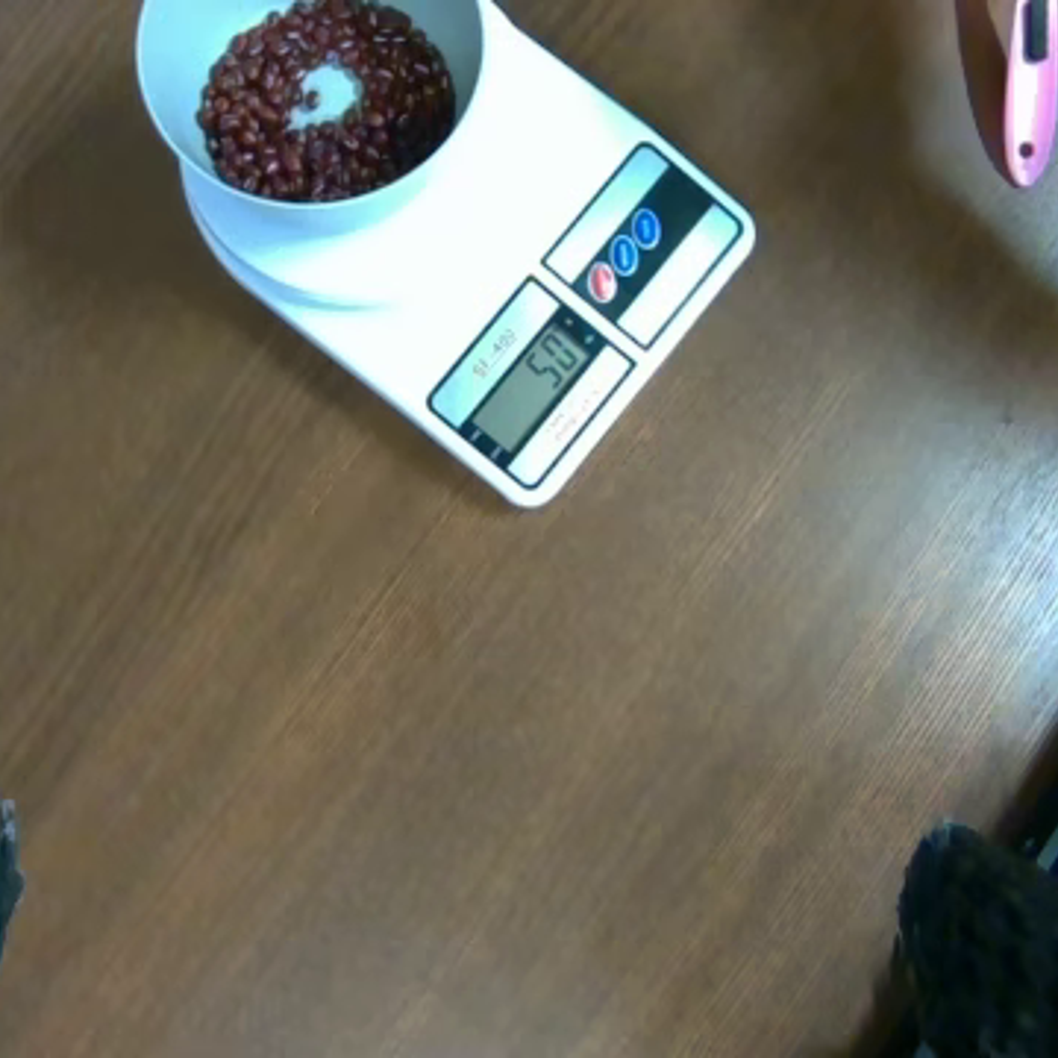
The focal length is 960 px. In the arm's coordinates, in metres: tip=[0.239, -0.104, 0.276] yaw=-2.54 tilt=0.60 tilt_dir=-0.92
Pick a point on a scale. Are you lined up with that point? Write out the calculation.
Scale: at (504, 292)
Where the gripper would land, going straight down: (493, 716)
Gap right in the image: about 0.003 m
Gap up in the image: about 0.167 m
Image right, in the arm's axes = (cos(yaw), sin(yaw)) = (cos(-2.54), sin(-2.54)) = (-0.824, -0.566)
Image up, in the arm's axes = (-sin(yaw), cos(yaw)) = (0.566, -0.824)
Move = gap right * image right + gap up * image up = 0.003 * (-0.824, -0.566) + 0.167 * (0.566, -0.824) = (0.092, -0.139) m
Goal = tip + move = (0.239, -0.104) + (0.092, -0.139) = (0.331, -0.243) m
Distance to move = sqrt(0.092^2 + (-0.139)^2) = 0.167 m
Lined up (within 0.02 m)? 0.167 >= 0.02, so no
